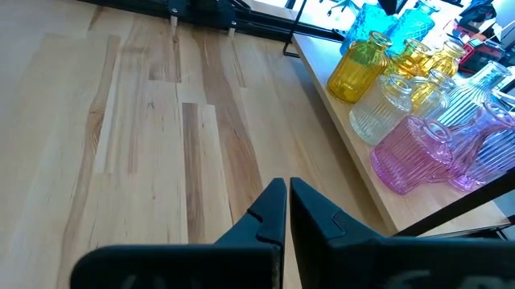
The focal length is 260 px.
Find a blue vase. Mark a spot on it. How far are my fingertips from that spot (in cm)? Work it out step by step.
Where the fingertips would meet: pixel (287, 188), depth ≈ 10.9 cm
Blue vase: pixel (414, 26), depth ≈ 43.6 cm
Ahead = object depth - fingertip depth = 43.6 - 10.9 = 32.7 cm
Right of the fingertips ≈ 24.6 cm
Down from the fingertips ≈ -21.8 cm
Total distance = √(ahead² + right² + down²) = √(32.7² + 24.6² + (-21.8)²) = 46.4 cm
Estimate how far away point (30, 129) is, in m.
0.259
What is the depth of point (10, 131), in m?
0.252
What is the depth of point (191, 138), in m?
0.318
